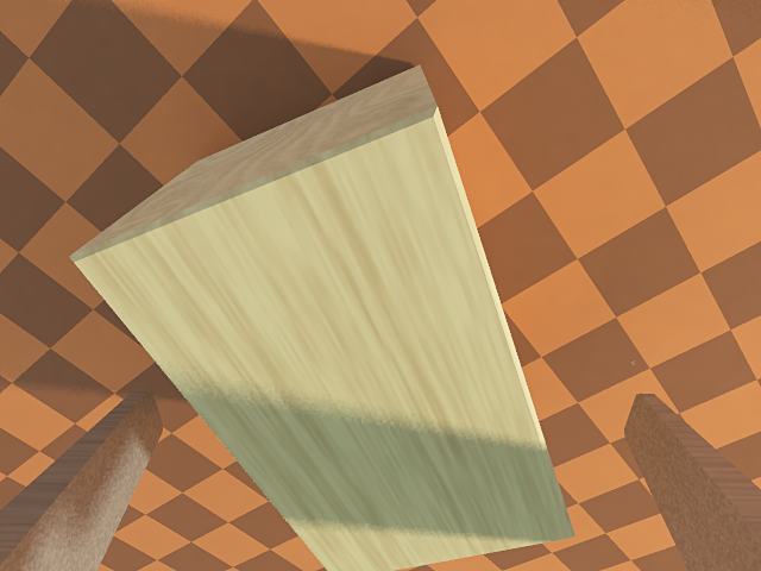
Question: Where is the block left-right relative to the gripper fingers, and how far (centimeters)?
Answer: 0.7 centimetres left

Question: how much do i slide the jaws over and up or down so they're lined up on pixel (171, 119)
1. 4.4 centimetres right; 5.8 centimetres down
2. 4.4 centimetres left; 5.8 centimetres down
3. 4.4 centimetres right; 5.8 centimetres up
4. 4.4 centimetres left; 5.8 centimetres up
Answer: 4.

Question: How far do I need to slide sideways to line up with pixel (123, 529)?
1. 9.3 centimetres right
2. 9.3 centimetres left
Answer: 2.

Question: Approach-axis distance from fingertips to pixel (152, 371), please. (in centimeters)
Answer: 2.0 centimetres

